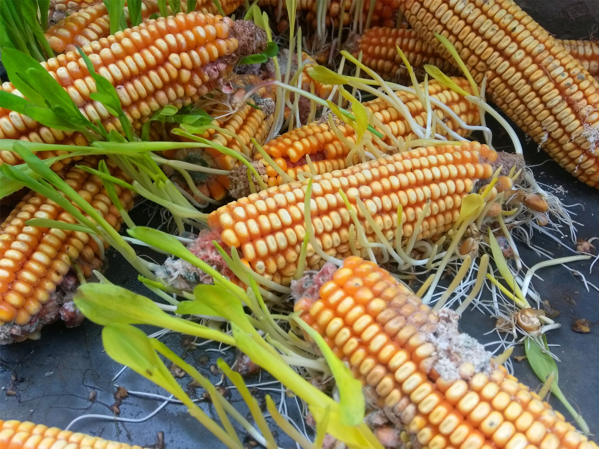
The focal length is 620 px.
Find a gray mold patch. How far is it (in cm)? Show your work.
Pixel: (456, 348)
Edge pixels: (438, 313), (476, 372)
Size in the image = sqrt((476 - 438)^2 + (372 - 313)^2) = 70 px
Actual size: about 2.9 cm
Depth = focal length * actual size / size in the image = 620 * 2.9 / 70 = 25.7 cm
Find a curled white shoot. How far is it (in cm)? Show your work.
Pixel: (448, 255)
Edge pixels: (423, 303), (475, 211)
Size in the image = sqrt((475 - 423)^2 + (303 - 211)^2) = 106 px
Actual size: about 5.6 cm
Depth = focal length * actual size / size in the image = 620 * 5.6 / 106 = 32.8 cm
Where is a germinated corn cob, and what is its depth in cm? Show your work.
Pixel: (331, 216)
Edge pixels: (223, 242), (496, 156)
Size in the image = sqrt((496 - 223)^2 + (242 - 156)^2) = 286 px
Actual size: about 14.2 cm
Depth = focal length * actual size / size in the image = 620 * 14.2 / 286 = 30.8 cm
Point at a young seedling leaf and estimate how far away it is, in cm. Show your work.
Pixel: (134, 310)
Edge pixels: (75, 294), (233, 341)
Size in the image = sqrt((233 - 75)^2 + (341 - 294)^2) = 165 px
Actual size: about 6.3 cm
Depth = focal length * actual size / size in the image = 620 * 6.3 / 165 = 23.7 cm
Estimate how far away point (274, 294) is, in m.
0.313
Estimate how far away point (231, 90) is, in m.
0.351
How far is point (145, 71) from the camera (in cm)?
31.9
